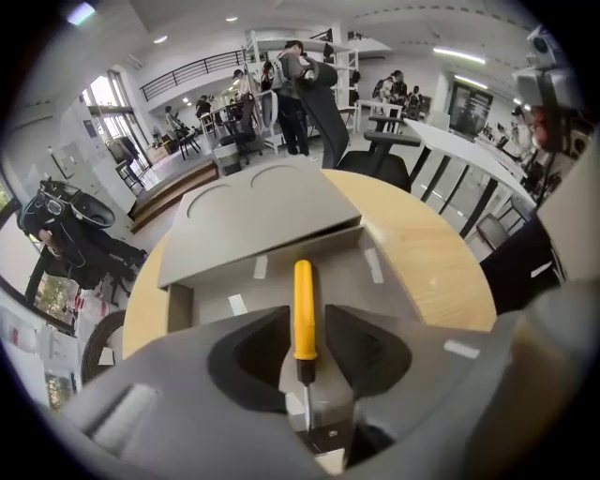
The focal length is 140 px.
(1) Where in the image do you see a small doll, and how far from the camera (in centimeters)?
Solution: not in this picture
(2) Locate an open grey box and estimate the distance from the camera (centimeters).
Solution: (216, 308), 14.7 cm
(3) Tell me the distance between the yellow-handled screwdriver near (303, 305) and the spot at pixel (395, 294).
Solution: 9.2 cm
(4) Please report the distance between the lens and the spot at pixel (204, 143).
Solution: 271.6 cm
(5) Camera-to-spot at pixel (191, 255) range?
Solution: 13.6 cm
